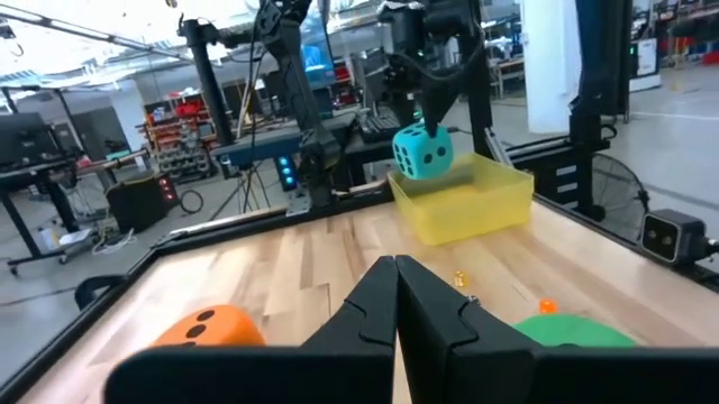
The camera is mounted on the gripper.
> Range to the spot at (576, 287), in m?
About 0.384 m.
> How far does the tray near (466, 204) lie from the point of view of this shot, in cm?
About 53.2 cm.
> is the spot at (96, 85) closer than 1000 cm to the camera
Yes.
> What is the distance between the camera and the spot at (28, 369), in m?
About 0.436 m.
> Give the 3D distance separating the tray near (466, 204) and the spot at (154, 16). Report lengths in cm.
About 526.7 cm.
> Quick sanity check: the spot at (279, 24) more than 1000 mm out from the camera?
No.
